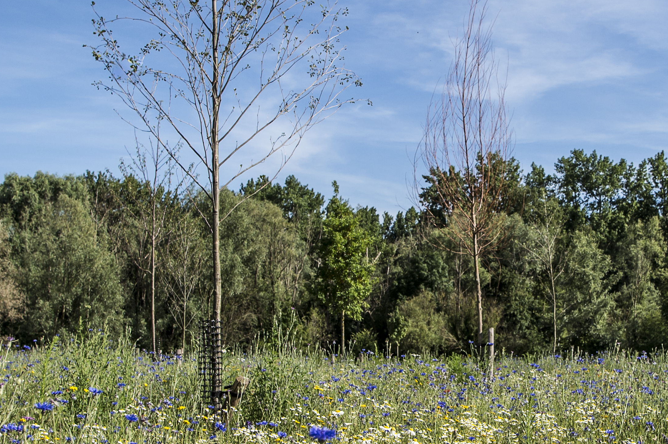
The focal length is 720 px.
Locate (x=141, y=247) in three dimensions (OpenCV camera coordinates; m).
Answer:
(-5.93, 0.94, 24.86)

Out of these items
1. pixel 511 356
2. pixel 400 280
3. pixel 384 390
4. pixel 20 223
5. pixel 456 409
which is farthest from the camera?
pixel 20 223

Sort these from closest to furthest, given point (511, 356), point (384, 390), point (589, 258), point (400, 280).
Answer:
point (384, 390), point (511, 356), point (589, 258), point (400, 280)

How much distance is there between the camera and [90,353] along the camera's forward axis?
23.7 feet

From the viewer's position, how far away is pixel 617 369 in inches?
315

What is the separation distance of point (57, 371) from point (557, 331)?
24.5 m

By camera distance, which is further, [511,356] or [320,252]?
[320,252]

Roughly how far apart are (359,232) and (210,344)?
76.4 ft

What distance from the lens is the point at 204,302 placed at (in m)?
21.3

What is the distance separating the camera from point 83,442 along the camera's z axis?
14.6 ft

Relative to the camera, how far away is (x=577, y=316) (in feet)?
93.0

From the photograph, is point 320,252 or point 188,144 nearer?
point 188,144

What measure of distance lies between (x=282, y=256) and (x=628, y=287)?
15.7 m

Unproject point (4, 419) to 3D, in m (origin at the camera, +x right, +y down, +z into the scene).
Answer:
(-1.74, 1.10, 4.25)

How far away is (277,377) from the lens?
640 cm

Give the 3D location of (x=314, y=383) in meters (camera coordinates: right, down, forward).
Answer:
(-0.16, 1.54, 6.83)

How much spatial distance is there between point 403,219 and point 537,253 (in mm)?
18569

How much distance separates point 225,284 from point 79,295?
673 centimetres

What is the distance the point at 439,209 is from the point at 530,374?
4659 millimetres

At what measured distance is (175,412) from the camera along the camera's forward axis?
19.9ft

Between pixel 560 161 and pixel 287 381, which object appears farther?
pixel 560 161

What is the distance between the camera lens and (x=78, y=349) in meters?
7.71

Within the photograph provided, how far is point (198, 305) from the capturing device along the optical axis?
21.1 m
